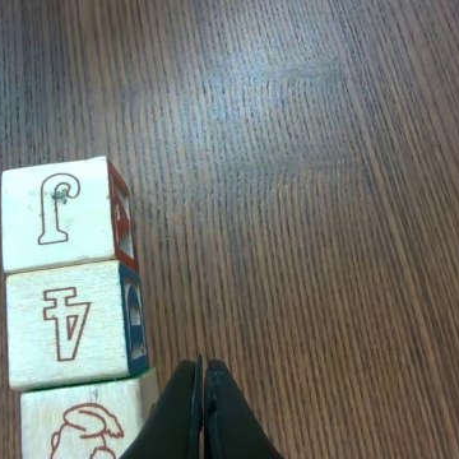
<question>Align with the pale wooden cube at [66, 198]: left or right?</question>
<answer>left</answer>
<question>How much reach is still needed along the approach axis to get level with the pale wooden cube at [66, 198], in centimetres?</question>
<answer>roughly 3.3 centimetres</answer>
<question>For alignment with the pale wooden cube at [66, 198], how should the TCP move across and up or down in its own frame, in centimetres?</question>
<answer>left by 3.7 centimetres / up by 3.2 centimetres</answer>
